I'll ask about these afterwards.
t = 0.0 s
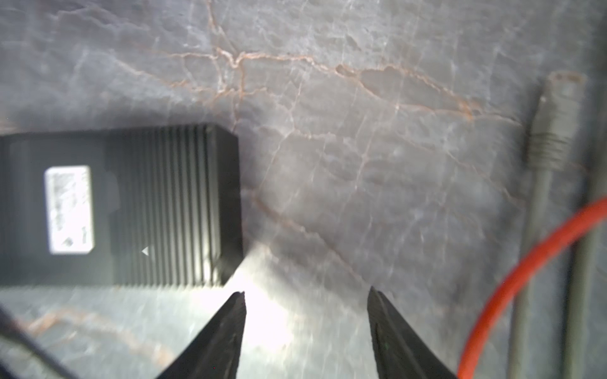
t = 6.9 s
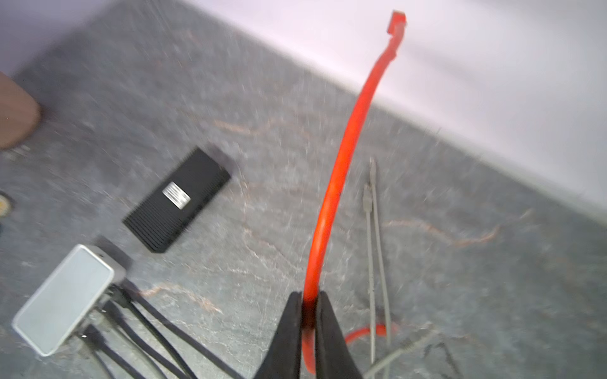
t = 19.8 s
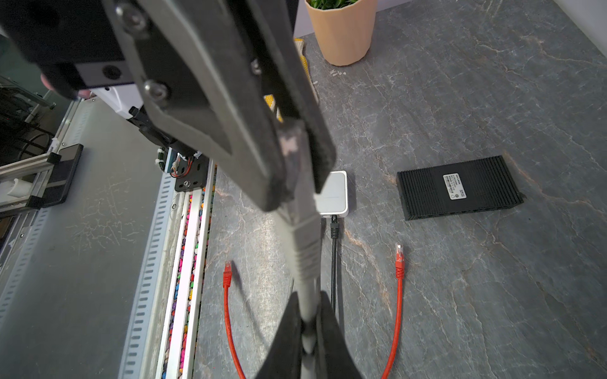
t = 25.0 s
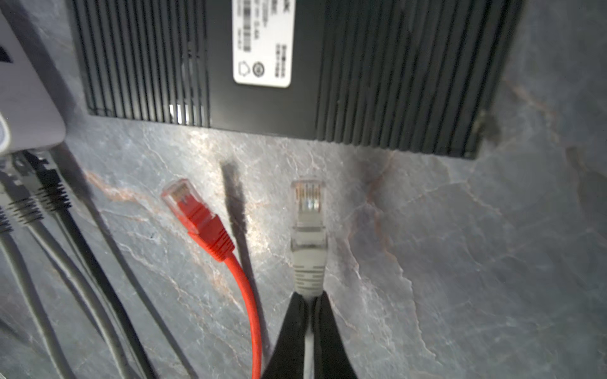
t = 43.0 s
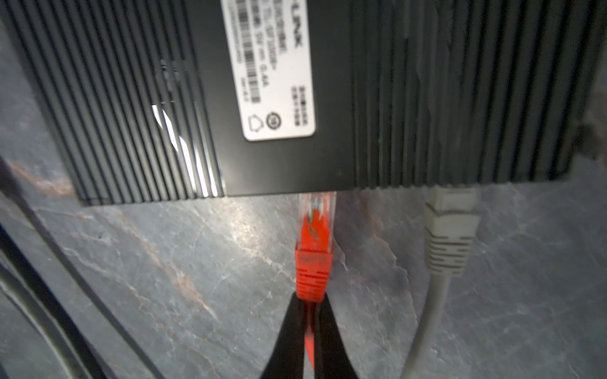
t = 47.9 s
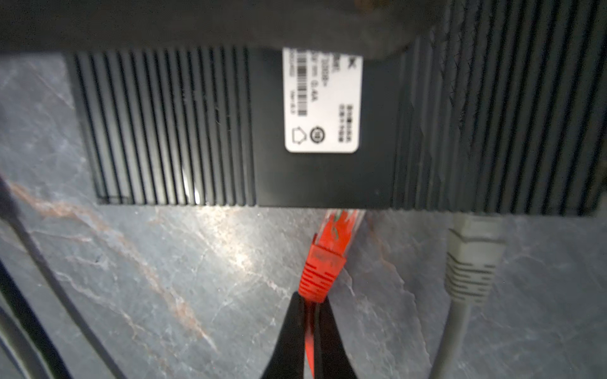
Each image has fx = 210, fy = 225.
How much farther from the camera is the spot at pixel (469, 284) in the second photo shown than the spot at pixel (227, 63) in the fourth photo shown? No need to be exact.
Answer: 0.23 m
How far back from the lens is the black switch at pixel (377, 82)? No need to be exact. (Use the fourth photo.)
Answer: 0.07 m
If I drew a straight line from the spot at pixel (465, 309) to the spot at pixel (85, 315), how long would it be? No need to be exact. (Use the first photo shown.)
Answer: 0.21 m
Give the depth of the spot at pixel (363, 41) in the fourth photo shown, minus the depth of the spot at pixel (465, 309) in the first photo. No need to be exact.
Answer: -0.05 m
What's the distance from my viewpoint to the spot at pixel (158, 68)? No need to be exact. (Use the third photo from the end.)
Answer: 0.07 m
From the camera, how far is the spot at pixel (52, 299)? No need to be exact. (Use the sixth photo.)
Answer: 0.11 m
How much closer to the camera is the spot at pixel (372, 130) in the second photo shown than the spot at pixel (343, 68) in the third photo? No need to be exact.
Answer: 0.09 m
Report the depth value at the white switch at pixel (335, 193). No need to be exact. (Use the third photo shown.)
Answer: 0.35 m
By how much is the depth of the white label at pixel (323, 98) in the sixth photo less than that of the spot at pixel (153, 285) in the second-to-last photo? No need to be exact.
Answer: 0.06 m
